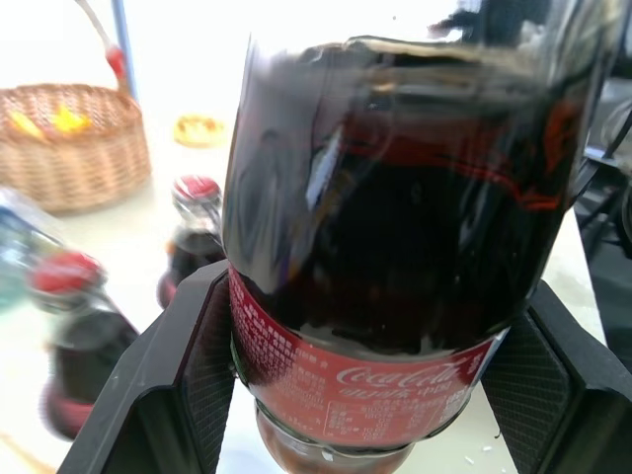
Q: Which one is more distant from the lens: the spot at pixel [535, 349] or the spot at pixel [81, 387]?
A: The spot at pixel [81, 387].
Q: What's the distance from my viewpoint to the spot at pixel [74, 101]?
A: Approximately 54.2 cm.
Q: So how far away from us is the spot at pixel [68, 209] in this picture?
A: Approximately 44.8 cm.
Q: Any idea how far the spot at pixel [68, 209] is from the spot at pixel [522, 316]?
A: Approximately 50.1 cm.
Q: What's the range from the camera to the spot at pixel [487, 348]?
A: Approximately 6.2 cm.
